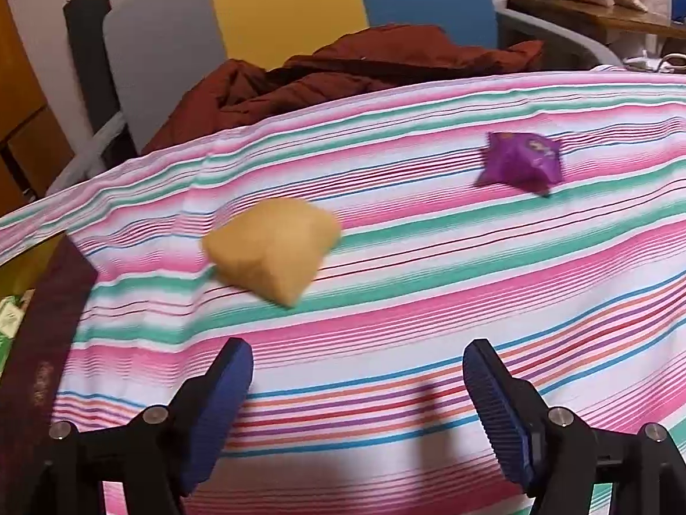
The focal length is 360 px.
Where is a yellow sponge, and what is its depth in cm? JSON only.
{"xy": [270, 252], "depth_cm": 18.4}
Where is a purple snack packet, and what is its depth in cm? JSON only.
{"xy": [525, 160], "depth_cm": 22.5}
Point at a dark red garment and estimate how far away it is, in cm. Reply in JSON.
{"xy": [389, 56], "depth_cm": 49.5}
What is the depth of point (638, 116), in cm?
28.5
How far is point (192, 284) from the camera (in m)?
0.239
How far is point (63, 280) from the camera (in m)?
0.218
